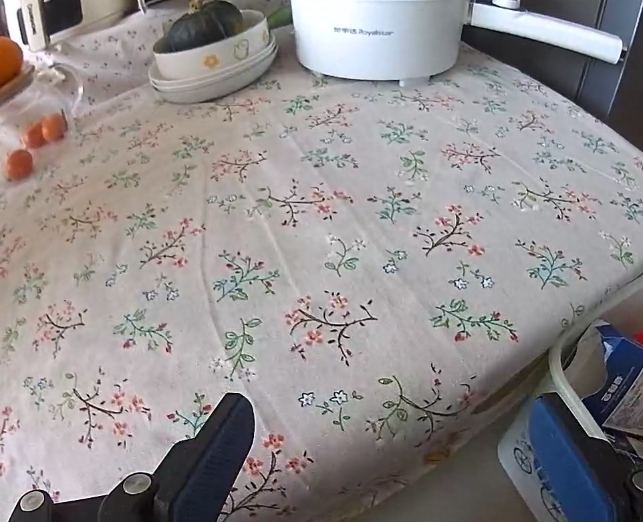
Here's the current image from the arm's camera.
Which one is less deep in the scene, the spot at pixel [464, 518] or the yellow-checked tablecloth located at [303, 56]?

Not found

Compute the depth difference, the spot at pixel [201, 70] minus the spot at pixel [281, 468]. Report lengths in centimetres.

24.6

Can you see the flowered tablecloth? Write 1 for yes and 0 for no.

1

